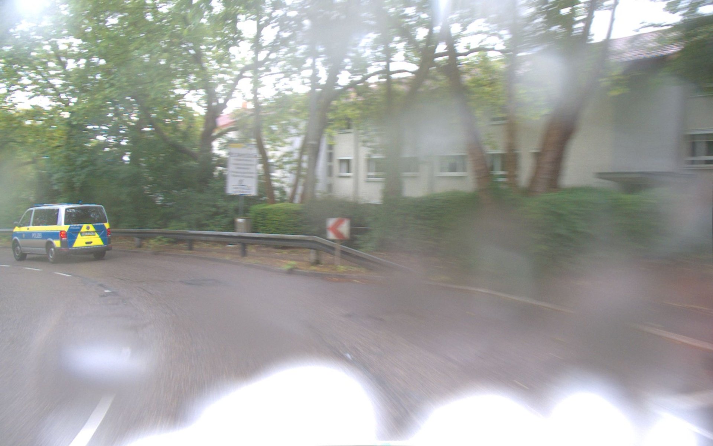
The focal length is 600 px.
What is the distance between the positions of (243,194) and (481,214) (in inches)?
486

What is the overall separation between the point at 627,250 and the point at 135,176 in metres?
22.9

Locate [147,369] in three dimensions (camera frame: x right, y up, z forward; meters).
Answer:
(-2.28, -1.52, 6.37)

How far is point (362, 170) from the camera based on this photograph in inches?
1451

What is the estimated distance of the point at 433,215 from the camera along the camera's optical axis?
15945mm

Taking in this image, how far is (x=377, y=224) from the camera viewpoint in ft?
60.8

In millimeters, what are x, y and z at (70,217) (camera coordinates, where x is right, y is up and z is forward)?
(-9869, 46, 20297)

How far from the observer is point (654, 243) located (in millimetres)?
12369

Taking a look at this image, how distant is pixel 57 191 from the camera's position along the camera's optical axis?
32.5 meters

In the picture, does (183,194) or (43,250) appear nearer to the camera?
(43,250)

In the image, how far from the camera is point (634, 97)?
78.8 ft

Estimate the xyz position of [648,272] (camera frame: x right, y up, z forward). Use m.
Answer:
(5.61, -1.00, 11.73)

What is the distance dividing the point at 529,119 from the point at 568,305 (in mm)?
15055

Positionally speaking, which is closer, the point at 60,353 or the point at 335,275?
the point at 60,353

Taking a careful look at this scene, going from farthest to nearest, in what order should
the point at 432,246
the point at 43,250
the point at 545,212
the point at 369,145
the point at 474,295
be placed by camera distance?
the point at 369,145 → the point at 43,250 → the point at 432,246 → the point at 545,212 → the point at 474,295

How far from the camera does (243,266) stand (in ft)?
57.8

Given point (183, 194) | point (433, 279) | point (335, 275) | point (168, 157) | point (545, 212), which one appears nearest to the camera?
point (545, 212)

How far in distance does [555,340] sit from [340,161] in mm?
32323

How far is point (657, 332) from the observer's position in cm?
721

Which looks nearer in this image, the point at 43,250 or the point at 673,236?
the point at 673,236

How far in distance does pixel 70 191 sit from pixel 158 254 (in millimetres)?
11279

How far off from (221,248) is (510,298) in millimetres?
15103

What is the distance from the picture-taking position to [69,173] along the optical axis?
28551mm
